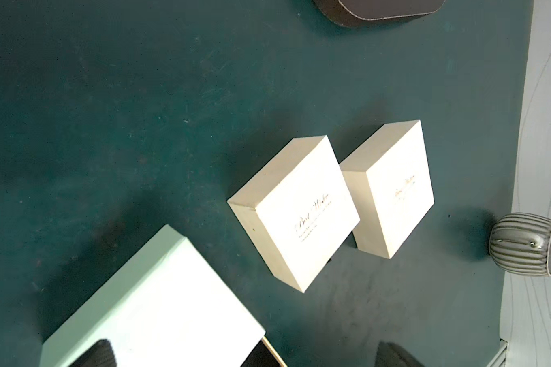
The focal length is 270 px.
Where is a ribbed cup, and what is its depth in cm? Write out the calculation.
Location: (524, 245)
Edge pixels: (521, 274), (529, 213)
Span in pixels = √((529 - 521)² + (274 - 213)²) = 62 px
True span ≈ 9.6 cm
Depth = focal length × true span / span in pixels = 270 × 9.6 / 62 = 41.8 cm
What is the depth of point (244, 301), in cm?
21.8
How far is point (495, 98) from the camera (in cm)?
43.4
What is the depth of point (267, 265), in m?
0.23
